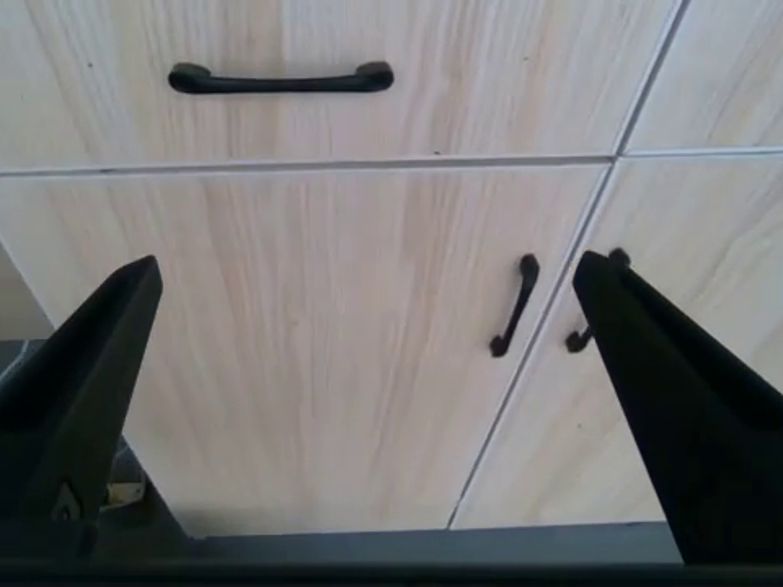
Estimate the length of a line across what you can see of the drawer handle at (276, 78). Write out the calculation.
Actual span ~ 13.2 cm
Edges: (168, 79), (393, 77)
Span in the image = sqrt((393 - 168)**2 + (79 - 77)**2) = 225 px
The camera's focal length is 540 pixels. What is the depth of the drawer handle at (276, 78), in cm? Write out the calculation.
Distance = focal length * actual span / span in the image = 540 * 13.2 / 225 = 31.7 cm
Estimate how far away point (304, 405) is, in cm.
64.7
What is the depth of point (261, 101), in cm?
33.9
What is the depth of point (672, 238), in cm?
48.5
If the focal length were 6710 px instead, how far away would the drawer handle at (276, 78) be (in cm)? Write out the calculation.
Distance = focal length * actual span / span in the image = 6710 * 13.2 / 225 = 393.7 cm
